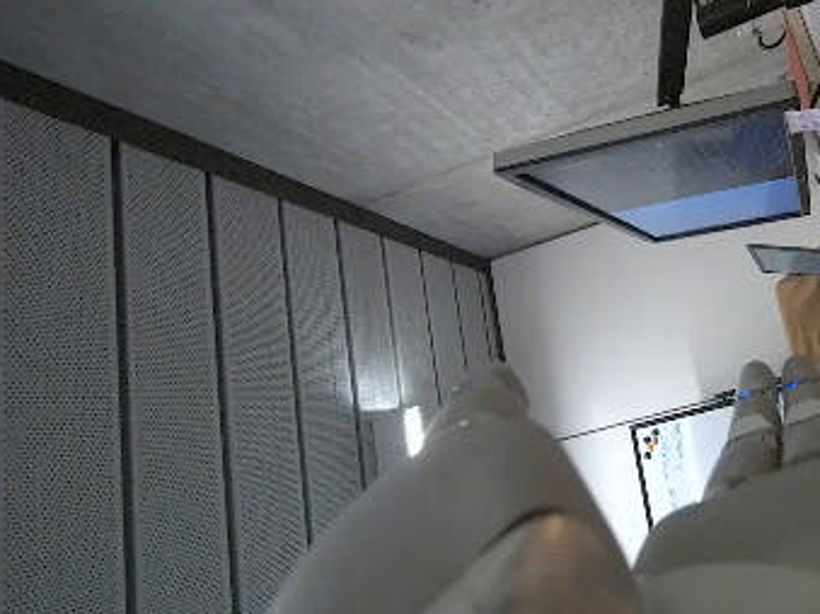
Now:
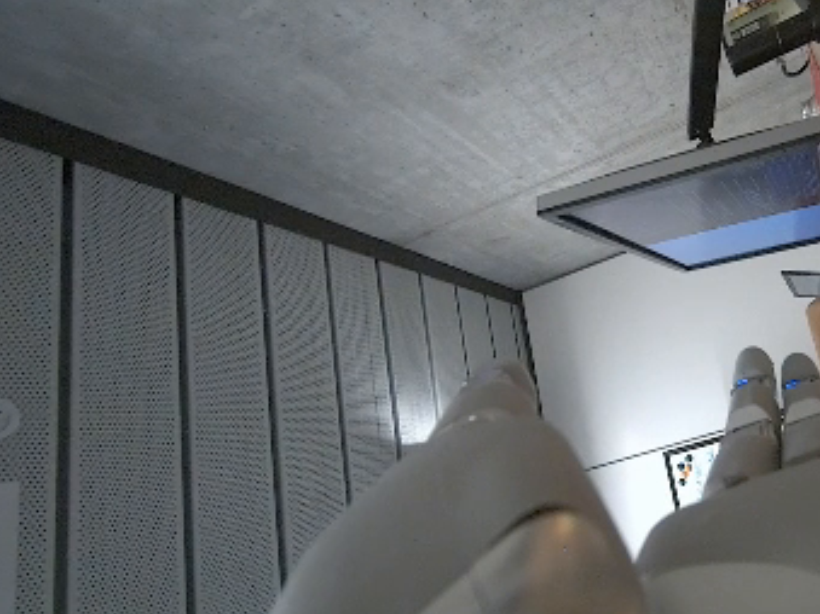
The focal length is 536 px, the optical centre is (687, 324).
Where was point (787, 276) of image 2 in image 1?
[752, 250]
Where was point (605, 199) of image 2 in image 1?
[566, 159]
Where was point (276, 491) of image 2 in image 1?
[225, 454]
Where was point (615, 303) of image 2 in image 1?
[585, 275]
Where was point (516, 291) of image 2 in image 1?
[484, 259]
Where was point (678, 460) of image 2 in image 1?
[644, 434]
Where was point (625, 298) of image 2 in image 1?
[595, 270]
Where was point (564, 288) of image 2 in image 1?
[535, 258]
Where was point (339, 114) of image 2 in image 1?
[293, 62]
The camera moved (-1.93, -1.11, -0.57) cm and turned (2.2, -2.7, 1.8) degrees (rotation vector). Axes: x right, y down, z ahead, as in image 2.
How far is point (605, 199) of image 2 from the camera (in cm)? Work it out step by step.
In image 1: (566, 159)
Lens distortion: small, but non-square pixels can throw off triangulation
Depth by eye ≈ 66.2 cm
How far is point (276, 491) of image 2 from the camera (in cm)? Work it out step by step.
In image 1: (225, 454)
Lens distortion: small, but non-square pixels can throw off triangulation
Depth by eye ≈ 135.0 cm
